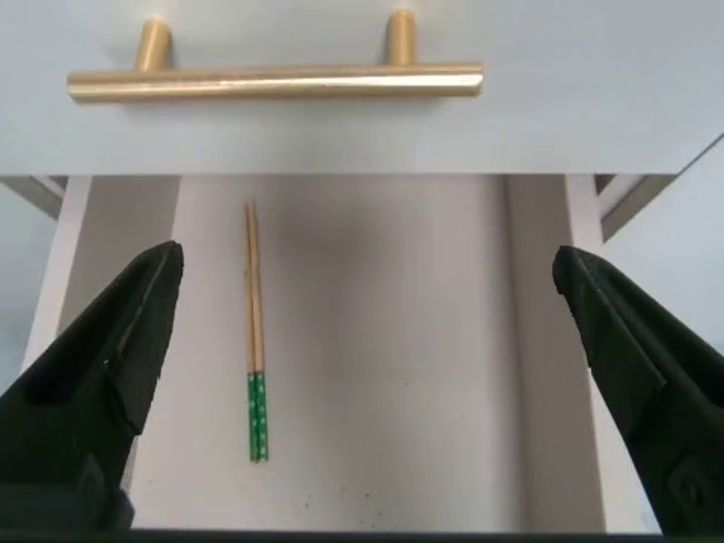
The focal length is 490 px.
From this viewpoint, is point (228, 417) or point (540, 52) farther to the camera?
point (228, 417)

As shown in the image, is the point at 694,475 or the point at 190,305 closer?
the point at 694,475

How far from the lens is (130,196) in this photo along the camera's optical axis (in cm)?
40.4

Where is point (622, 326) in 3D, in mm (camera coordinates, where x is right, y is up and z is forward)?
(50, -11, 98)

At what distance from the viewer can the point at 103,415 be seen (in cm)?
8.0

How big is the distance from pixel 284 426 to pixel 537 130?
0.983ft

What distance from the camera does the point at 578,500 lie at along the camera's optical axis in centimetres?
29.6

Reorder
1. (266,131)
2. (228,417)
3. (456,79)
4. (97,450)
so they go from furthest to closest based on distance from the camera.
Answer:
1. (228,417)
2. (266,131)
3. (456,79)
4. (97,450)

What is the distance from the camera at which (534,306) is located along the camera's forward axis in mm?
378

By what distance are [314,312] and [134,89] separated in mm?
290

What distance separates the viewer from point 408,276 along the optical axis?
1.454 ft

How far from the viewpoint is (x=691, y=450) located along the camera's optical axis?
0.080 m

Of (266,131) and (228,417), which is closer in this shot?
(266,131)

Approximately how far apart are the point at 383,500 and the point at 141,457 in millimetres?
208

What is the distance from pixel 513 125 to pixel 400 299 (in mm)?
220

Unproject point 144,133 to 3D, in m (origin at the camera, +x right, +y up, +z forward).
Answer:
(-0.109, 0.069, 0.241)

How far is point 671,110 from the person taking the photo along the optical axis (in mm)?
236

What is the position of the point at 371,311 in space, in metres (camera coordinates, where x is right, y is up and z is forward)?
(0.008, -0.035, 0.436)

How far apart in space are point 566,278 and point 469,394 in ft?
1.006

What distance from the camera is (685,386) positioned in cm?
8.2

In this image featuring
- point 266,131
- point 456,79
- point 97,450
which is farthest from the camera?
point 266,131

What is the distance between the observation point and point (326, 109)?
0.228 metres

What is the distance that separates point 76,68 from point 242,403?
29.8cm
